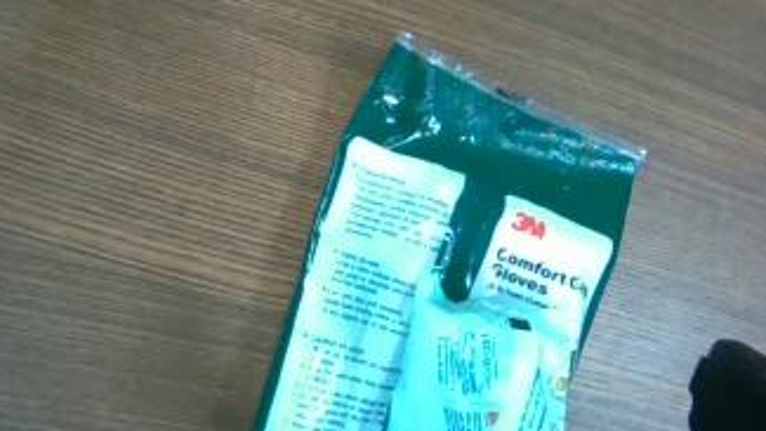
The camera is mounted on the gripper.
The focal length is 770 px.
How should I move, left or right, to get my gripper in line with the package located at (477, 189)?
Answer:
right
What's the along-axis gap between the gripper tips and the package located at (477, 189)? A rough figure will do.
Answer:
about 0.20 m
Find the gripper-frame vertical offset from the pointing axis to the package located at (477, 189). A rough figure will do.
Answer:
down: 0.09 m
